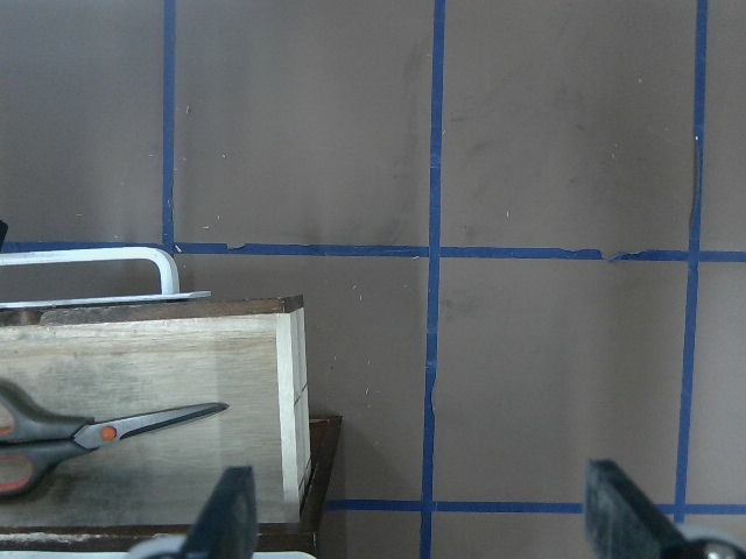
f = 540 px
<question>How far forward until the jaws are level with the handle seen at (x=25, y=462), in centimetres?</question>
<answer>around 20.5 centimetres</answer>
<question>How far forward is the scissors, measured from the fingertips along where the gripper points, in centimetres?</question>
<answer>around 20.8 centimetres</answer>
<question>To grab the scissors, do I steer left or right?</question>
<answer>left</answer>
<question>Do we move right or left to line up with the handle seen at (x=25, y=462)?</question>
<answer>left</answer>
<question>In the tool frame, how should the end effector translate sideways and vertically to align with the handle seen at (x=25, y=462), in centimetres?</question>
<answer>left: 25.9 centimetres, then down: 9.2 centimetres</answer>
